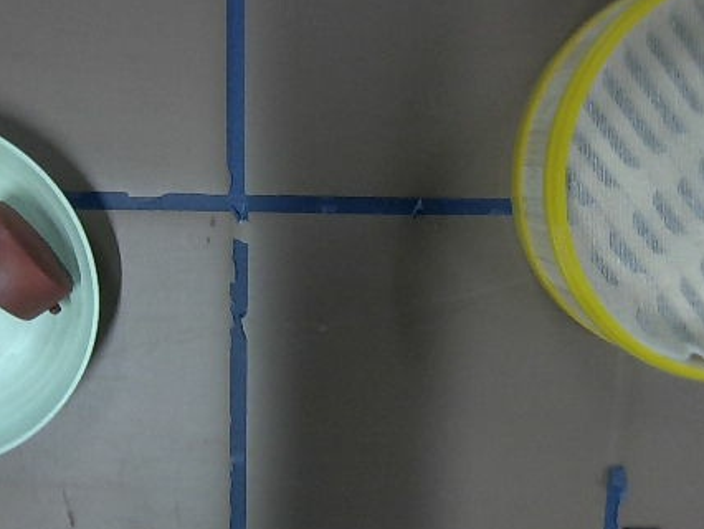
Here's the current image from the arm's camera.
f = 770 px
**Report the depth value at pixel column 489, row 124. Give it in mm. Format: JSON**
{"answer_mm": 454}

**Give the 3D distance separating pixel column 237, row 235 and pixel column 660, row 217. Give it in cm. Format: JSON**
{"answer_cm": 24.3}

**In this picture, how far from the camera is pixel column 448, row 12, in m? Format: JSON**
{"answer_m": 0.442}

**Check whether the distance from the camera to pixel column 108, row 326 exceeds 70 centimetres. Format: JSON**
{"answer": false}

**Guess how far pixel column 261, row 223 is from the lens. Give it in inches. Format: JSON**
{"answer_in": 17.7}

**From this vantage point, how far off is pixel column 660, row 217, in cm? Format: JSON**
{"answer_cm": 44.5}

